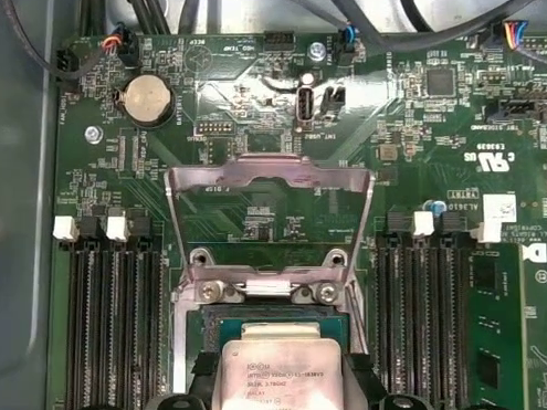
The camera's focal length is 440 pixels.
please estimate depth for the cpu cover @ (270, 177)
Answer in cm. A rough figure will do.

18 cm

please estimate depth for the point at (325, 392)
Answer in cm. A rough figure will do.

16 cm

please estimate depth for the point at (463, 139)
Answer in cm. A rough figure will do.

18 cm

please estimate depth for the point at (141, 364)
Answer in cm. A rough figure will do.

17 cm

